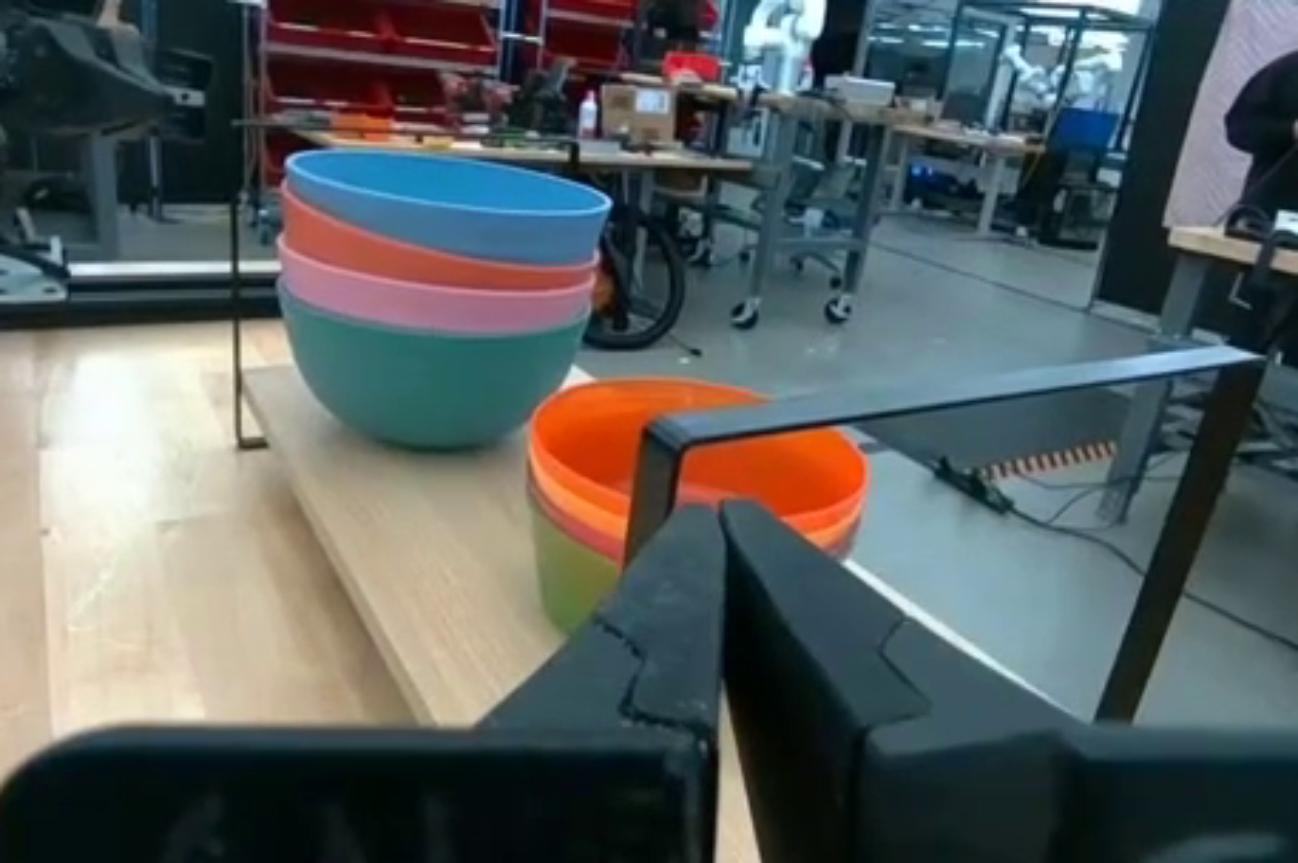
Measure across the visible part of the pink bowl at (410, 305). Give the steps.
Actual size ≈ 13.3 cm
Opposite edges: (281, 276), (583, 312)
Apparent size = √((583 - 281)² + (312 - 276)²) = 304 px
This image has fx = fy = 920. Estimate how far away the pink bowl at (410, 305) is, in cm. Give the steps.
Distance = focal length × actual size / apparent size = 920 × 13.3 / 304 = 40.2 cm
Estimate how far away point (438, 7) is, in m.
4.236
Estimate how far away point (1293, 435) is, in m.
2.314
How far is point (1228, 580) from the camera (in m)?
2.232
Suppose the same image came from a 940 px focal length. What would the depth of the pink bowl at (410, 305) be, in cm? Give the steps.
Distance = focal length × actual size / apparent size = 940 × 13.3 / 304 = 41.1 cm
